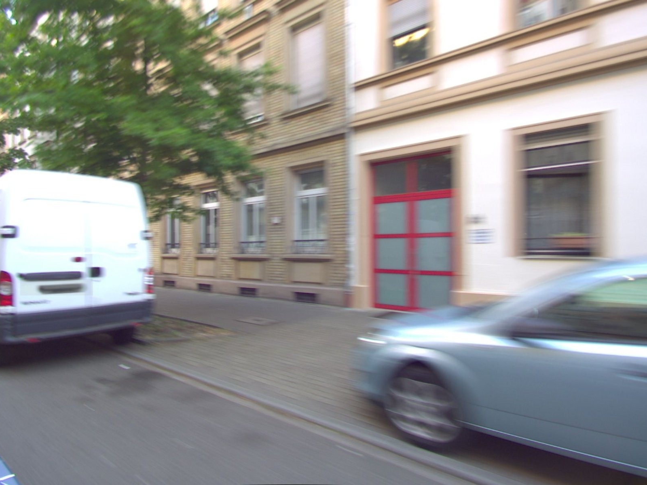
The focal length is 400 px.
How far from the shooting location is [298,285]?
10139 mm

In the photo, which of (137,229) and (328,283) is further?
(328,283)

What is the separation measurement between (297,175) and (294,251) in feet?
6.37

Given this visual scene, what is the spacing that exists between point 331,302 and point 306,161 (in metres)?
3.44

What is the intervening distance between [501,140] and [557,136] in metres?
0.83

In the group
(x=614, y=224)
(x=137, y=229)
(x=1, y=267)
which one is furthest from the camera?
(x=614, y=224)

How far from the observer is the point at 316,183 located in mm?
10639

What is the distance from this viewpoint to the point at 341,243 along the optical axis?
9.41 m

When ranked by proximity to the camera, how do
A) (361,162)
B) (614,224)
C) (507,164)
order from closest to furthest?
(614,224) < (507,164) < (361,162)

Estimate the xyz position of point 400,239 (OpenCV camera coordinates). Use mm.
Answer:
(1612, -63, 8696)

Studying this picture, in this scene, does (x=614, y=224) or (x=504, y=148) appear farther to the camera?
(x=504, y=148)

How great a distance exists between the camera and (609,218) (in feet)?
21.1

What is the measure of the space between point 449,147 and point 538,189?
1.76m

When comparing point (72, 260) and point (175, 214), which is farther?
point (175, 214)

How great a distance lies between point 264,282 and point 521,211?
6.43 meters

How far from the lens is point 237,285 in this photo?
11541 mm

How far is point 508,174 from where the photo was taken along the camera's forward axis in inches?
287

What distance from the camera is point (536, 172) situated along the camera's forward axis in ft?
23.8

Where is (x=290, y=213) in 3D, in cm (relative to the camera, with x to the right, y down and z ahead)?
(-88, -74, 1043)

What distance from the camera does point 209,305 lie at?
1044 cm

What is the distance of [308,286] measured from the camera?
997cm

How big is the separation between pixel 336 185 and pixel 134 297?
5289 millimetres

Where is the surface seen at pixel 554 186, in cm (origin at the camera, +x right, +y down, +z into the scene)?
(412, -97, 758)
